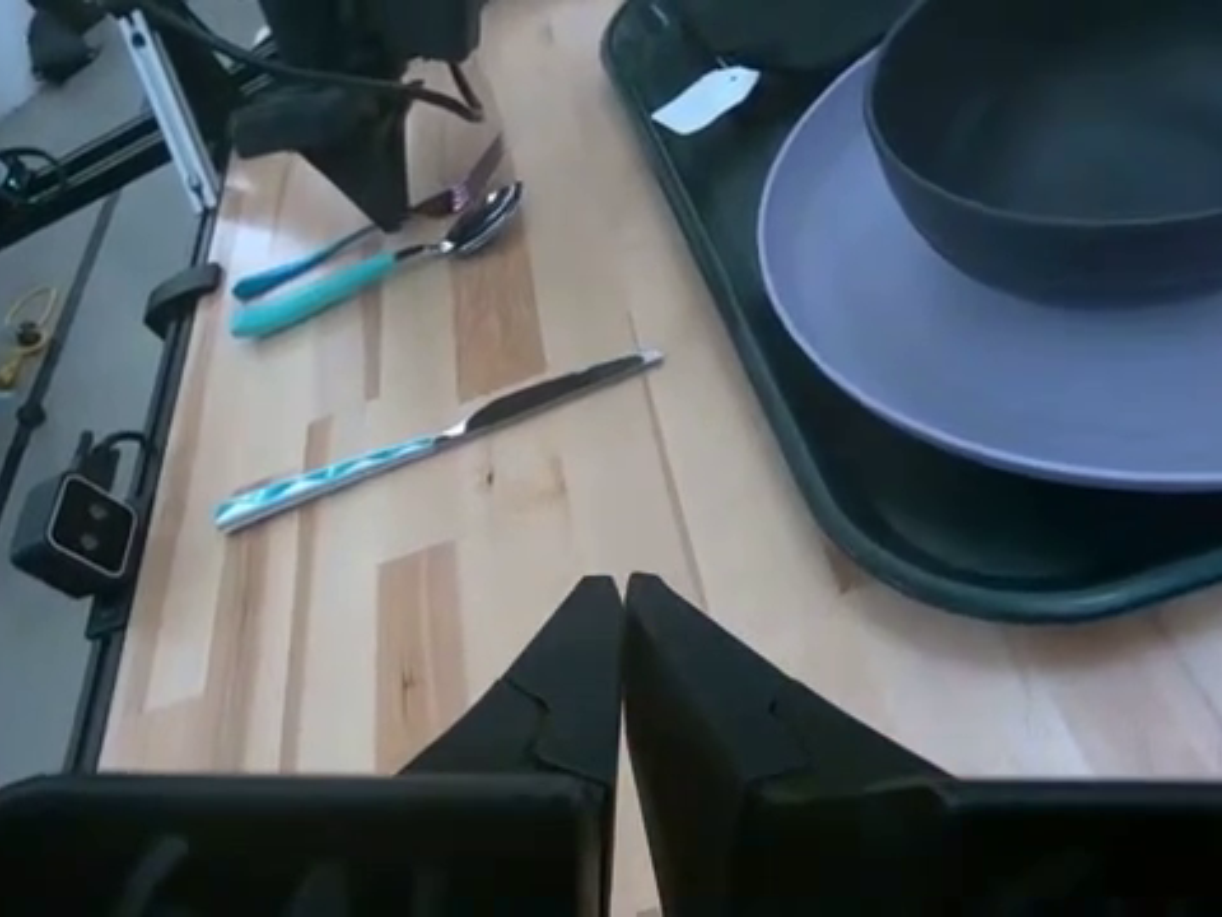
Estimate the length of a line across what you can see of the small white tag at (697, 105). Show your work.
Actual span ~ 5.1 cm
Opposite edges: (668, 126), (749, 69)
Apparent span = sqrt((749 - 668)**2 + (126 - 69)**2) = 99 px
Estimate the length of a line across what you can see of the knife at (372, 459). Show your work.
Actual span ~ 22.5 cm
Opposite edges: (214, 520), (652, 352)
Apparent span = sqrt((652 - 214)**2 + (520 - 352)**2) = 469 px
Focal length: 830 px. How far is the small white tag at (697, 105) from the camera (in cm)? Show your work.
Depth = focal length * actual span / apparent span = 830 * 5.1 / 99 = 42.8 cm
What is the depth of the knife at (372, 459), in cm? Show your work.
Depth = focal length * actual span / apparent span = 830 * 22.5 / 469 = 39.8 cm
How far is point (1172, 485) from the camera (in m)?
0.217
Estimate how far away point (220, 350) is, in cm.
50.9
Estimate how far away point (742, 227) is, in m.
0.373
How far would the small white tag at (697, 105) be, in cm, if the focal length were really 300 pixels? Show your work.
Depth = focal length * actual span / apparent span = 300 * 5.1 / 99 = 15.5 cm
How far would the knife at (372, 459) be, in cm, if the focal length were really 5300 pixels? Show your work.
Depth = focal length * actual span / apparent span = 5300 * 22.5 / 469 = 254.3 cm
